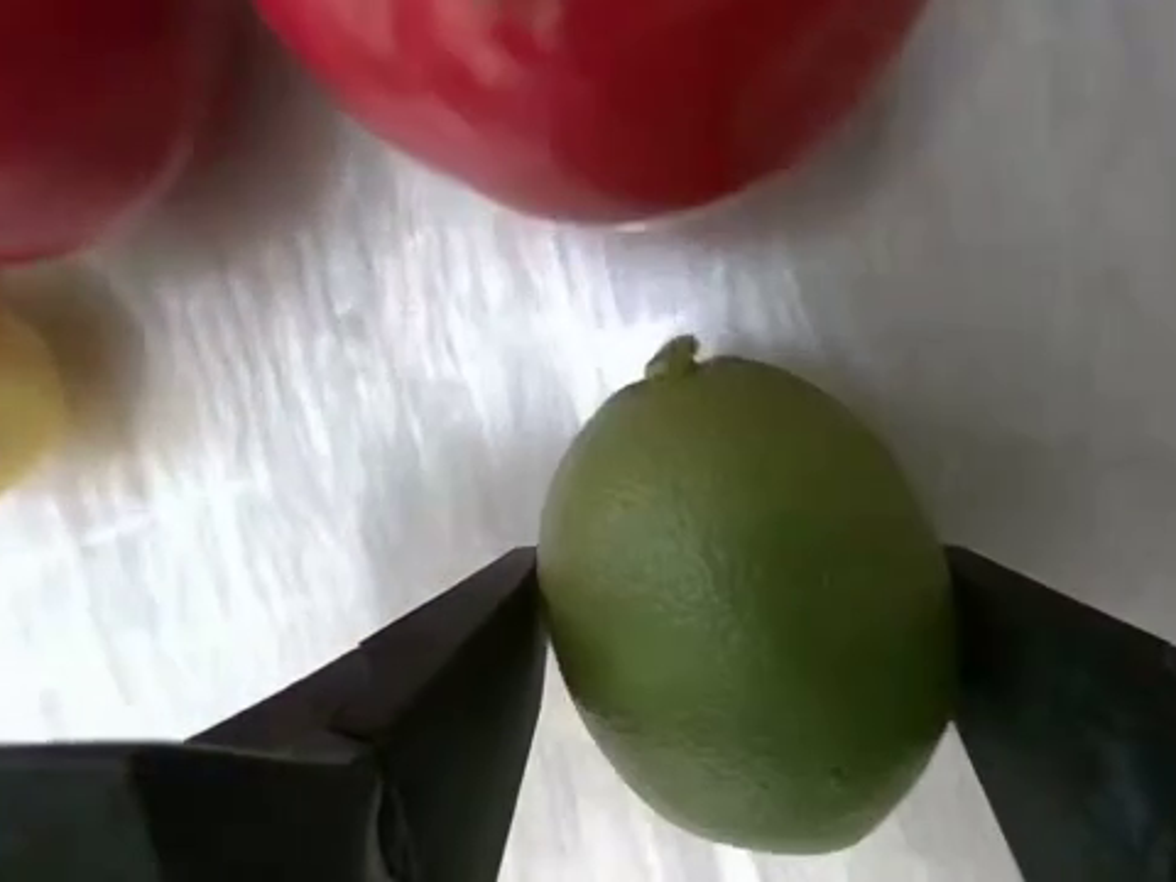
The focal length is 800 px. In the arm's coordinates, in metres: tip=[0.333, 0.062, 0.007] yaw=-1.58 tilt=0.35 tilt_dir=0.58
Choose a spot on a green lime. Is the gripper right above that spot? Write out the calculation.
Green lime: pixel (746, 601)
Spot straight below the gripper: (735, 586)
Gap right in the image ≈ 0.004 m
Gap up in the image ≈ 0.005 m
Image right, in the arm's axes = (cos(yaw), sin(yaw)) = (cos(-1.58), sin(-1.58)) = (-0.009, -1.000)
Image up, in the arm's axes = (-sin(yaw), cos(yaw)) = (1.000, -0.009)
Move = gap right × image right + gap up × image up = 0.004 × (-0.009, -1.000) + 0.005 × (1.000, -0.009) = (0.005, -0.004) m
Target = tip + move = (0.333, 0.062) + (0.005, -0.004) = (0.338, 0.058) m
Distance to move = √(0.005² + (-0.004)²) = 0.006 m
Lined up (within 0.02 m)? 0.006 < 0.02, so yes
